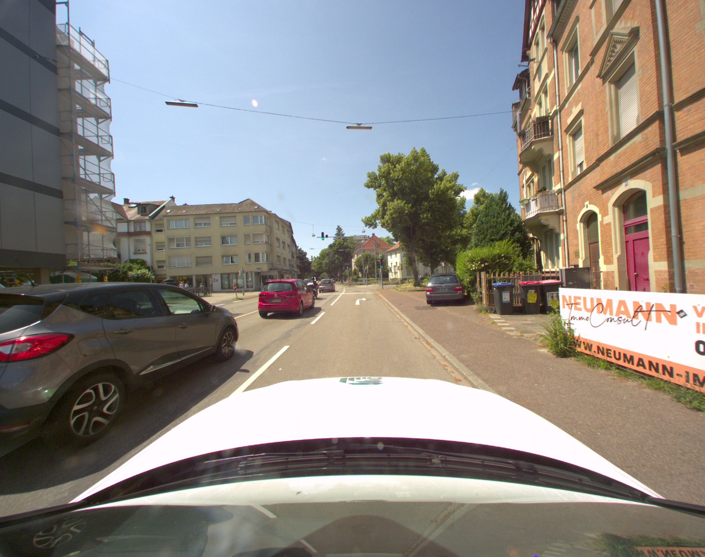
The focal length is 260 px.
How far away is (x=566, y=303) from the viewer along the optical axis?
4.48 m

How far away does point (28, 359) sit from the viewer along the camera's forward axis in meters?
2.24

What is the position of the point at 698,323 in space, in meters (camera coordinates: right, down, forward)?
(3.54, 0.48, 2.73)

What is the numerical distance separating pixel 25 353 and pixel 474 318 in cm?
912

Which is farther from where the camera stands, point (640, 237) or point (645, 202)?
point (640, 237)

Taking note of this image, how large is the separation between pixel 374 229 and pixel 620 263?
1847 cm

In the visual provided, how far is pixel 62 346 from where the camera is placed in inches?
96.8

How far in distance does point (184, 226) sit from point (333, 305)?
36847 mm

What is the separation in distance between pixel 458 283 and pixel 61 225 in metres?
17.8

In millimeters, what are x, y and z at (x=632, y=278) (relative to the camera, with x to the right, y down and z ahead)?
(7806, 29, 7480)

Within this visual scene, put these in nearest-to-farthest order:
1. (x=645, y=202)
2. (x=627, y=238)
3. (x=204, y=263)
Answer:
1. (x=645, y=202)
2. (x=627, y=238)
3. (x=204, y=263)

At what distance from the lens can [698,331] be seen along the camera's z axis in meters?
2.75

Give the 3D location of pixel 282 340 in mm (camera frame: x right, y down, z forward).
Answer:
(-1920, 1603, 6718)

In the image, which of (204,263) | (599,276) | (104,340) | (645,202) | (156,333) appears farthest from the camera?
(204,263)

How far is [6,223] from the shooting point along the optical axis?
32.1ft

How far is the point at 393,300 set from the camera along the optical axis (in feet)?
52.0

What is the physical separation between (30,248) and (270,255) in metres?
32.5

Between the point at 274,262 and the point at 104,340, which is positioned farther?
the point at 274,262

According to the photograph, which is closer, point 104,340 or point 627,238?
point 104,340

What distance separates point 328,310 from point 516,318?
797 centimetres

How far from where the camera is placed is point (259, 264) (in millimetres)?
40480

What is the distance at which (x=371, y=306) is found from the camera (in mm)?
14174

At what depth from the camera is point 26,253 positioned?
10428mm
